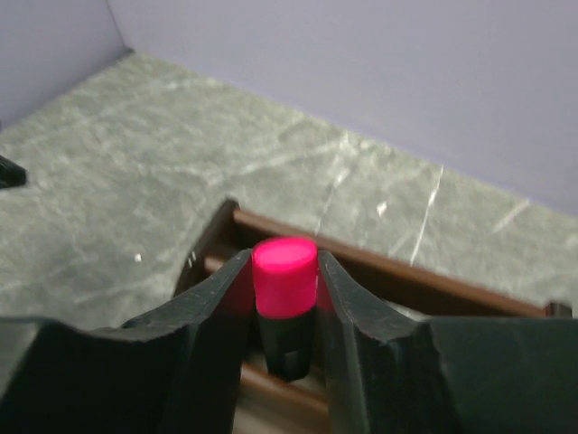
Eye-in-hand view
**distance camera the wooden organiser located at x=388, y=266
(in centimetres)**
18.7 cm.

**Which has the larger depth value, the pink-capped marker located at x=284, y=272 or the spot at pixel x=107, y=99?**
The spot at pixel x=107, y=99.

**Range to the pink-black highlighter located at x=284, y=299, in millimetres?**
133 mm.

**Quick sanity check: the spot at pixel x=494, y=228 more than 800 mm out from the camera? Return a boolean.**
False

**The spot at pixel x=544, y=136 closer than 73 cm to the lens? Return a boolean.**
True

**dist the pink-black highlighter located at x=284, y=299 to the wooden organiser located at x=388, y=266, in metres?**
0.076 m.

